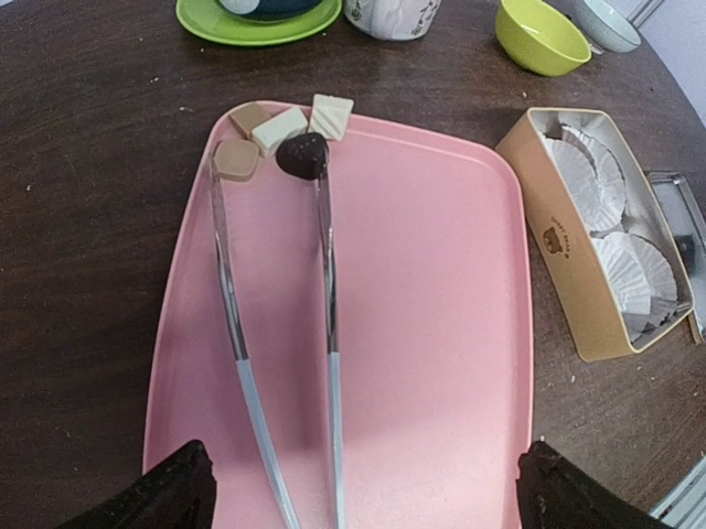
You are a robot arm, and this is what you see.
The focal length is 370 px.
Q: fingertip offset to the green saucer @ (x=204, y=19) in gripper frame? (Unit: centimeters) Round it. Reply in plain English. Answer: 14 centimetres left, 19 centimetres up and 25 centimetres forward, relative to the hand.
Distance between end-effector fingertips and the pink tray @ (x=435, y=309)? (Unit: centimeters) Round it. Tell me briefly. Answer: It measures 14 centimetres.
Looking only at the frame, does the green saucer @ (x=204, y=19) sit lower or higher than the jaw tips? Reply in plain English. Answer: The green saucer @ (x=204, y=19) is higher in the frame.
